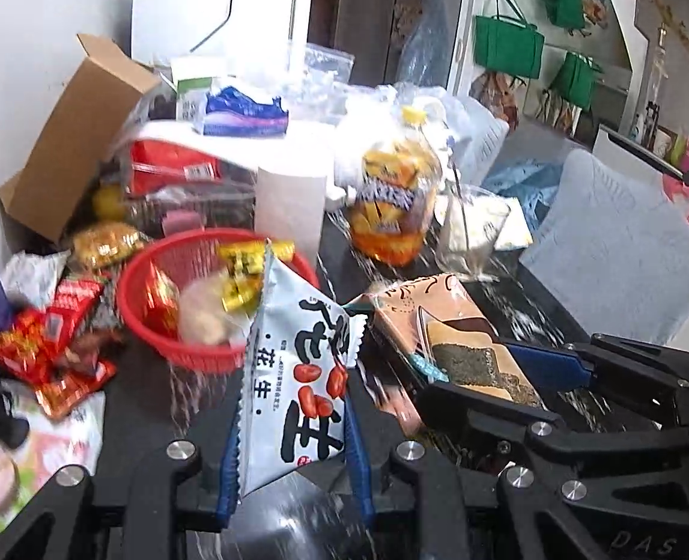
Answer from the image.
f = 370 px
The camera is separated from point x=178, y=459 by 7 centimeters.
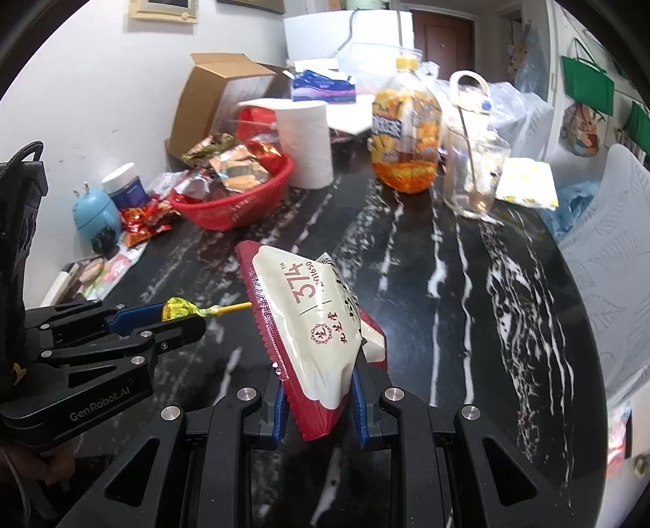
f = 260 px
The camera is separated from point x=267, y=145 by 32 centimeters.
